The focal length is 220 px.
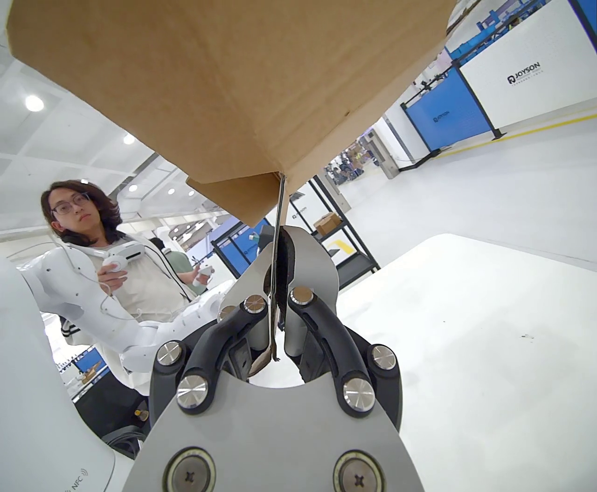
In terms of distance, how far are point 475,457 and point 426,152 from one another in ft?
15.352

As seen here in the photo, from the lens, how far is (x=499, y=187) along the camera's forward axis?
1.814m

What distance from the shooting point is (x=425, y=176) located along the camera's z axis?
11.361 feet

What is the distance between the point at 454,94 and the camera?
277.8cm

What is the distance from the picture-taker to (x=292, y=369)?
525 millimetres

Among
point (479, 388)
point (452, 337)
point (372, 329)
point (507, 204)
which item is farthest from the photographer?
point (507, 204)

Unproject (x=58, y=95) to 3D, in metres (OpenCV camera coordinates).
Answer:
(-2.810, -1.866, 2.619)

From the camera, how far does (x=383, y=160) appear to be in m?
4.395

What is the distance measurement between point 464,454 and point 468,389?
0.244 feet

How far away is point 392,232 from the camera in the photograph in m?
2.595

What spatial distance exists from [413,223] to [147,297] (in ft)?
8.316

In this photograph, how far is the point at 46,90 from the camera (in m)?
2.509

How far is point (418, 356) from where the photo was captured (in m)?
0.340

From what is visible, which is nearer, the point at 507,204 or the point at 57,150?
the point at 507,204

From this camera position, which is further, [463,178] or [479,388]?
[463,178]

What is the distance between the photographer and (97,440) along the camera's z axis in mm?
332

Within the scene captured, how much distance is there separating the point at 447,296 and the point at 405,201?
10.539 ft

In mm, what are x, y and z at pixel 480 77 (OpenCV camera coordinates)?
(2330, -1949, 2327)

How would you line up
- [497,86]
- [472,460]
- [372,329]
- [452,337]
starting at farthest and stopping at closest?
[497,86]
[372,329]
[452,337]
[472,460]

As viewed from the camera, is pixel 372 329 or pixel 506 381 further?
pixel 372 329

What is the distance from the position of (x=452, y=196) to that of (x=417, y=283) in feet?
7.977

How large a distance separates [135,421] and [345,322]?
4.217 ft

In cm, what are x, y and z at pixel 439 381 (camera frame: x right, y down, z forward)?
(21.4, 18.9, 28.8)
